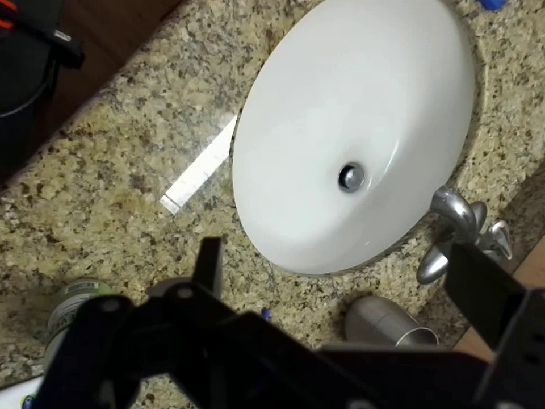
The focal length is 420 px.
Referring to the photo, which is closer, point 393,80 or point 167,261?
point 167,261

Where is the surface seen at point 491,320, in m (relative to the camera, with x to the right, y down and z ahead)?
(0.069, 0.037, 0.133)

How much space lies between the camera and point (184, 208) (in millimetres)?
469

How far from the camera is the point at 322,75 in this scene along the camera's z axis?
505mm

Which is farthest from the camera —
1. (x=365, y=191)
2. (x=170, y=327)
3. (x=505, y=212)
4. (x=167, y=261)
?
(x=505, y=212)

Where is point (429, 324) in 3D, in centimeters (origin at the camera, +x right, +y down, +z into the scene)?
(24.1, 18.5, 64.6)

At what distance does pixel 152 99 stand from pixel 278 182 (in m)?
0.176

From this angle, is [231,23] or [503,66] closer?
[231,23]

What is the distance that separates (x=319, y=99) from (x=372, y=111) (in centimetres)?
8.4

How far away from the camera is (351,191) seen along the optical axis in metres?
0.565

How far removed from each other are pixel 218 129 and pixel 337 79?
0.166 m

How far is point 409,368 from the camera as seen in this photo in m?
0.090

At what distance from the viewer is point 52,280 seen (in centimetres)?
42.9

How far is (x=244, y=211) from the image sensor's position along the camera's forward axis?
501 mm

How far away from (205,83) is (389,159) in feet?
0.923

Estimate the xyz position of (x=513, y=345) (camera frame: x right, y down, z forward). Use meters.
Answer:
(0.051, 0.030, 0.090)

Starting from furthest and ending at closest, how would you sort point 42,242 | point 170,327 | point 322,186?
1. point 322,186
2. point 42,242
3. point 170,327

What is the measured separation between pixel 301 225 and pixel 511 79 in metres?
0.394

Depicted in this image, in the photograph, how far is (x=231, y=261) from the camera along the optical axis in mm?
511

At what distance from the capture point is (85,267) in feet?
1.442

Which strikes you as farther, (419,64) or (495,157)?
(495,157)

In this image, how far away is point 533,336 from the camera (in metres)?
0.093

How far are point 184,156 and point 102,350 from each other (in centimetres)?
38.0
